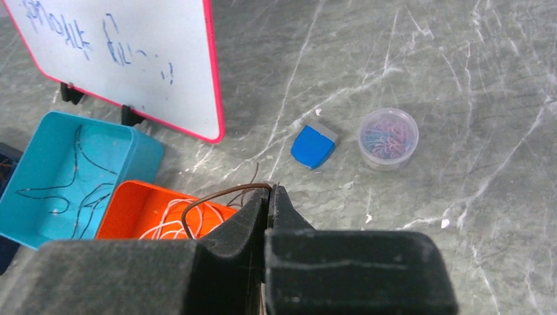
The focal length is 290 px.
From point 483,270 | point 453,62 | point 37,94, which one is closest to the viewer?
point 483,270

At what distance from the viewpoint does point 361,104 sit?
1.186ft

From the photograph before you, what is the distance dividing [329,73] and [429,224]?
223mm

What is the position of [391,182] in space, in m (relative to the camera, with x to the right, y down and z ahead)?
(0.123, 0.031, 0.326)

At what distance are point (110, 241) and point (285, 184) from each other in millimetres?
325

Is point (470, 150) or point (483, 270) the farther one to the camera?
point (470, 150)

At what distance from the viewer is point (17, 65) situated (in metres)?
0.571

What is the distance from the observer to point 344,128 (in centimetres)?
35.8

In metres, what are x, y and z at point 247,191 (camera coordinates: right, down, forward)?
(-0.046, 0.046, 0.367)

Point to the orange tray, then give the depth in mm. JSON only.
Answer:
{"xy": [127, 200], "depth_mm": 364}

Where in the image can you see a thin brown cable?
[217, 194]

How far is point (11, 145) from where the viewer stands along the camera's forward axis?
1.663 feet

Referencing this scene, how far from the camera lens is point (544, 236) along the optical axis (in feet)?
0.902

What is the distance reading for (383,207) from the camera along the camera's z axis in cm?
32.0

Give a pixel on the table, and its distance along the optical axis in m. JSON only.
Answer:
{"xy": [460, 98], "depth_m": 0.332}

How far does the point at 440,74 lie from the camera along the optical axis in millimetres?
347

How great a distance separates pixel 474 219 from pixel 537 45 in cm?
21.9

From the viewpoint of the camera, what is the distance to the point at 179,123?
371 mm

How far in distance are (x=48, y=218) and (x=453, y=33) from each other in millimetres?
635

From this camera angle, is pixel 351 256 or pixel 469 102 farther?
pixel 469 102
